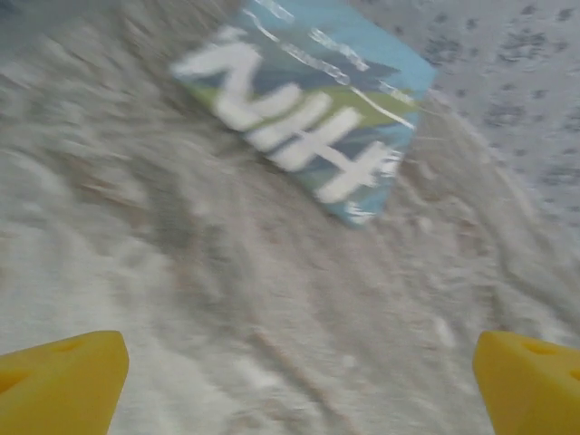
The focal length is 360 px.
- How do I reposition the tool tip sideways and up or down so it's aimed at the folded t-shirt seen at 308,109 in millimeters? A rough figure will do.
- 9 mm right and 20 mm up.
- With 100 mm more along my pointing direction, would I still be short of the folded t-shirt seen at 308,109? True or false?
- True.
